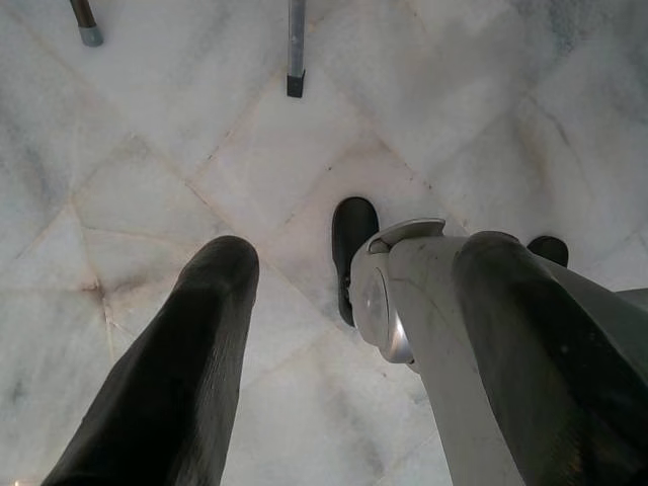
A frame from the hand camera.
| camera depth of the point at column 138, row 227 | 60.8 centimeters |
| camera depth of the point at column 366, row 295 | 39.4 centimeters |
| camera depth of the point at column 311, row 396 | 64.1 centimeters |
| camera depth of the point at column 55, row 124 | 58.2 centimeters |
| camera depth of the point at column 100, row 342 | 62.9 centimeters |
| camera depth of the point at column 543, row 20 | 58.1 centimeters |
